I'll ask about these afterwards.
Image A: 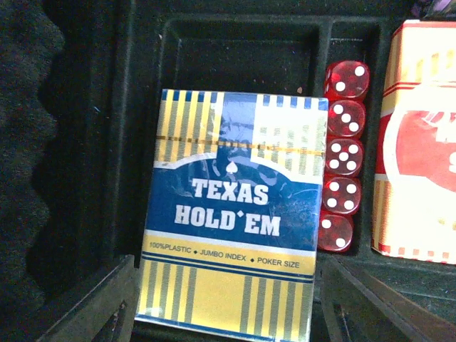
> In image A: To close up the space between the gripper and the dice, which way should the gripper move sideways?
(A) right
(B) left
(A) right
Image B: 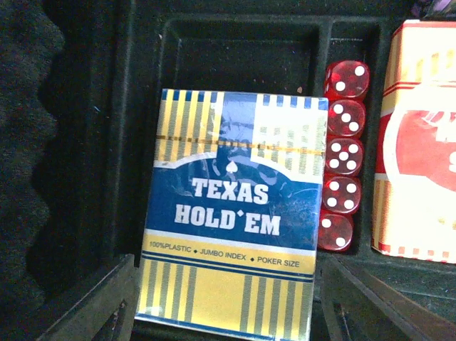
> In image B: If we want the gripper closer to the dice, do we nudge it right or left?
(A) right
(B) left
(A) right
